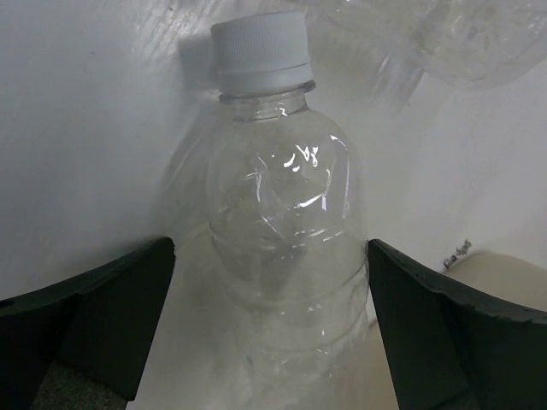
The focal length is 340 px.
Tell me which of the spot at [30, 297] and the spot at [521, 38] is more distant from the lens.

spot at [521, 38]

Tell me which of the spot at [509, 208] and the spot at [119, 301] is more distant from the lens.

spot at [509, 208]

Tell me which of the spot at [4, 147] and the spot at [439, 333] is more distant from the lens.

spot at [4, 147]

